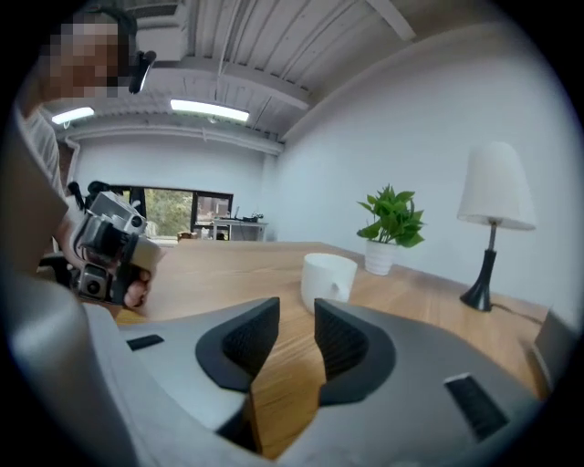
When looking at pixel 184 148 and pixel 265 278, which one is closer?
pixel 265 278

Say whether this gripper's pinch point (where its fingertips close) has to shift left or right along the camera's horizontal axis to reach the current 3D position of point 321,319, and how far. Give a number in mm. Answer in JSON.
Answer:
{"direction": "right", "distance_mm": 30}

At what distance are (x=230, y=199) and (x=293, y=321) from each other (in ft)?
11.275

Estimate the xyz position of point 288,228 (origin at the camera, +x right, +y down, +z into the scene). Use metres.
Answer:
(-0.063, -0.047, 2.412)

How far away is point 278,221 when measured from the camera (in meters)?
2.778

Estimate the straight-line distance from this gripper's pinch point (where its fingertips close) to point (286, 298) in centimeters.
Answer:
14.1

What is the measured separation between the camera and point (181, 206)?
2741 millimetres

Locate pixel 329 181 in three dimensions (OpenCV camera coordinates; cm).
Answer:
(45.2, -60.5, 157.6)

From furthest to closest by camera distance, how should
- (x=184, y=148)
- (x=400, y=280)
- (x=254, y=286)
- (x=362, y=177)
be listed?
(x=184, y=148) → (x=362, y=177) → (x=400, y=280) → (x=254, y=286)

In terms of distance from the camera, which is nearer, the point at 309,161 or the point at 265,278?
the point at 265,278

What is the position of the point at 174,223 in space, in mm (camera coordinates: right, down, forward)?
(-2852, -198, 2745)

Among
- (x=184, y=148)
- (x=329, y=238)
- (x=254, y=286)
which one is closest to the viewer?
(x=254, y=286)

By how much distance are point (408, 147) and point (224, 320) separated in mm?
1383

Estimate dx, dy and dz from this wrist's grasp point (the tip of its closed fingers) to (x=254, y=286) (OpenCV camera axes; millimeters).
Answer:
(-68, 57, 148)

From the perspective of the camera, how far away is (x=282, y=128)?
2.752m

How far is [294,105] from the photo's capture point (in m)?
1.785

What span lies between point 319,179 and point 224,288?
69.63 inches

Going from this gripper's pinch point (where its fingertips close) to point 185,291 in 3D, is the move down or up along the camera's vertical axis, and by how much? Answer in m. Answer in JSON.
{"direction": "down", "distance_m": 0.051}

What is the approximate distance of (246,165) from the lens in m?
3.087

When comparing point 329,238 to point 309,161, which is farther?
point 309,161

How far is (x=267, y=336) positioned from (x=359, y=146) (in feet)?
5.310

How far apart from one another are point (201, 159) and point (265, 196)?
5.806 ft

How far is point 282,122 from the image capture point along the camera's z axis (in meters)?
2.571

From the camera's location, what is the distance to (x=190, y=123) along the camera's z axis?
2071 millimetres

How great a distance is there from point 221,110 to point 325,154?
172.7 centimetres

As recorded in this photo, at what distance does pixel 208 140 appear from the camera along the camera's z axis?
2598 millimetres

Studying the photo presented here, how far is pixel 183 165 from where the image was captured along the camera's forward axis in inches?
98.03
